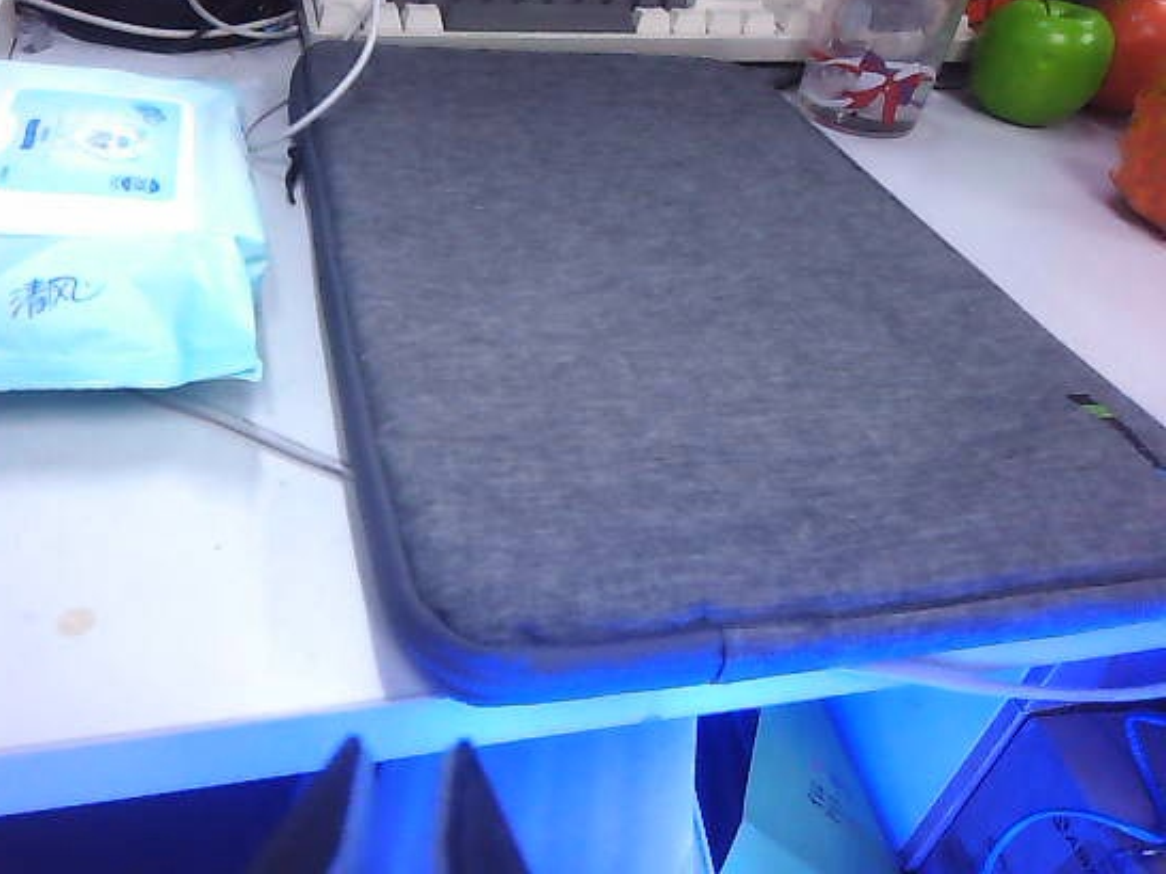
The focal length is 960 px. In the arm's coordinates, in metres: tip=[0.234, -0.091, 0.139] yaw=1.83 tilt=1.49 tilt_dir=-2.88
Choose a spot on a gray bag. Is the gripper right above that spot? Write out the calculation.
Gray bag: pixel (698, 352)
Going straight down, the gripper lands: below the picture
Error right in the picture ≈ 0.078 m
Error up in the picture ≈ 0.221 m
Picture right, in the arm's axes = (cos(yaw), sin(yaw)) = (cos(1.83), sin(1.83)) = (-0.256, 0.967)
Picture up, in the arm's axes = (-sin(yaw), cos(yaw)) = (-0.967, -0.256)
Move = error right × picture right + error up × picture up = 0.078 × (-0.256, 0.967) + 0.221 × (-0.967, -0.256) = (-0.234, 0.019) m
Target = tip + move = (0.234, -0.091) + (-0.234, 0.019) = (0.000, -0.072) m
Length of the move = √((-0.234)² + 0.019²) = 0.235 m
Lined up (within 0.02 m)? 0.235 ≥ 0.02, so no
